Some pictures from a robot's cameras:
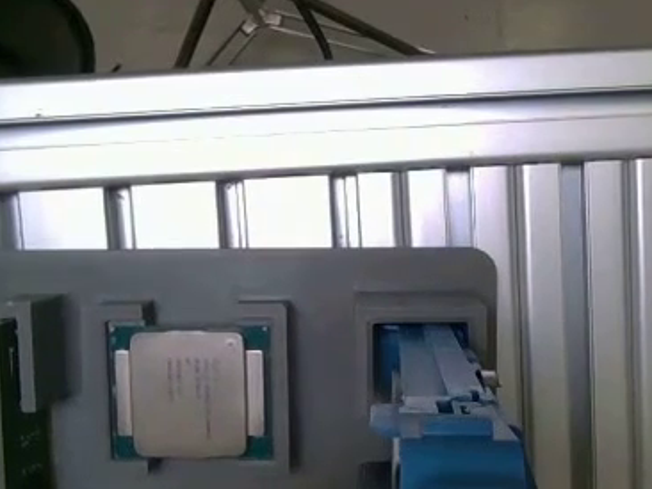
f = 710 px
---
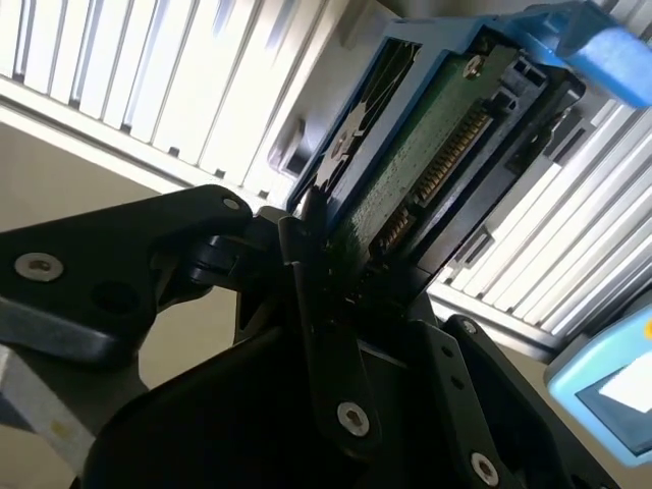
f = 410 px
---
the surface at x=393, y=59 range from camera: 15.9 cm
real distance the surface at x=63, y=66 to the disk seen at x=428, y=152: 32.4 cm
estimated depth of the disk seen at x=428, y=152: 10.4 cm
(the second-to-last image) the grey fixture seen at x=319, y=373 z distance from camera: 23.5 cm
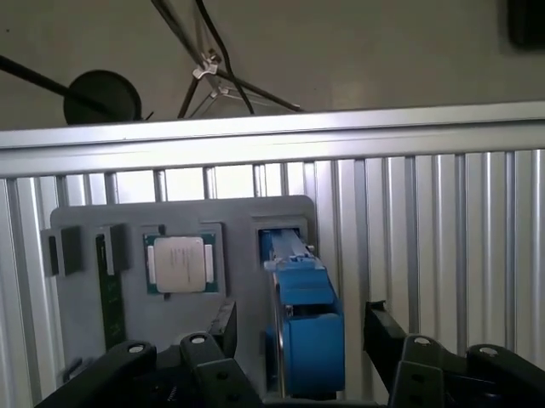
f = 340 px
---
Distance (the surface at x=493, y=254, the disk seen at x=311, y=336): 23.3 cm
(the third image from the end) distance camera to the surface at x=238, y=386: 23.2 cm
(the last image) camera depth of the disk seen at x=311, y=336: 11.5 cm
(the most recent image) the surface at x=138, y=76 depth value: 107.2 cm
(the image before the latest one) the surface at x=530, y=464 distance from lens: 8.6 cm
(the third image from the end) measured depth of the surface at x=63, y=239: 25.4 cm
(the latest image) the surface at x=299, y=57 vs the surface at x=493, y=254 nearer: the surface at x=493, y=254
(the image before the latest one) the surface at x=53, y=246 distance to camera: 7.2 cm
